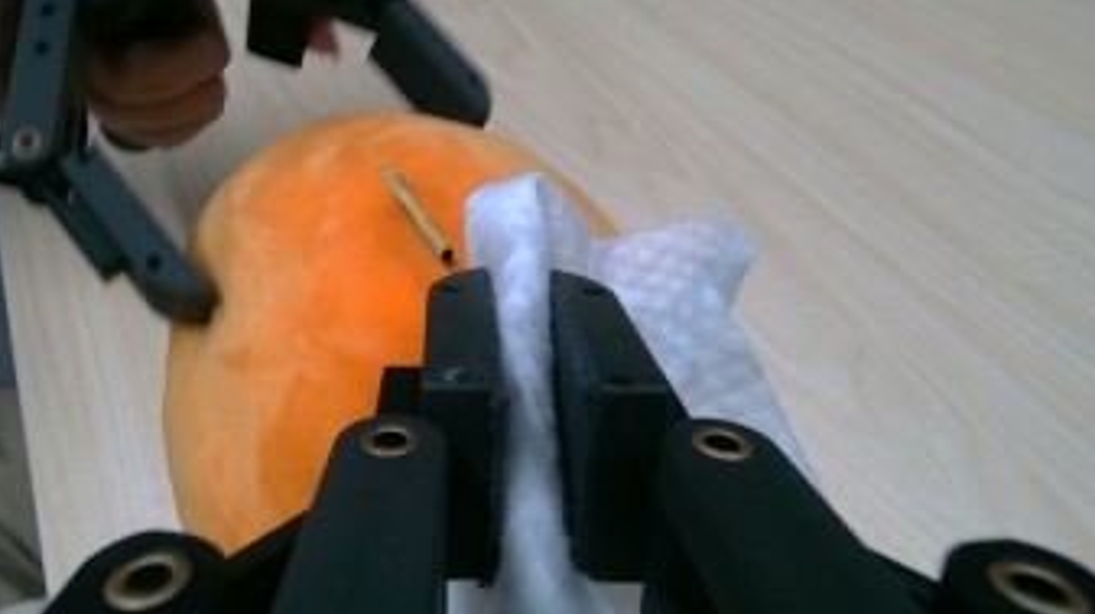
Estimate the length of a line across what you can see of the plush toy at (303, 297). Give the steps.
Physical size ≈ 9.1 cm
Endpoints: (176, 493), (421, 118)
Apparent size = √((421 − 176)² + (493 − 118)²) = 448 px
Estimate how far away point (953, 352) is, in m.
0.220
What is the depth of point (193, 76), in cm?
20.7
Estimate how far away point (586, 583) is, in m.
0.077
